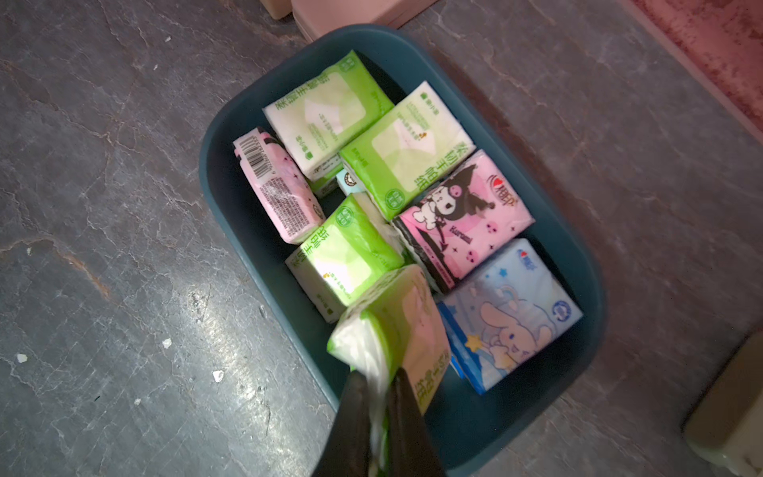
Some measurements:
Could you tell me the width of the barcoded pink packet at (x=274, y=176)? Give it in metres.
0.031
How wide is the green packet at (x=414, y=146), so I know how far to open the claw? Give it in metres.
0.051
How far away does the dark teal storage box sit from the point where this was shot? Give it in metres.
0.156
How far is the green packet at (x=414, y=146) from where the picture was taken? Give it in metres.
0.170
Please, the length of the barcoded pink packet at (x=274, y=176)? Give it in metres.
0.074
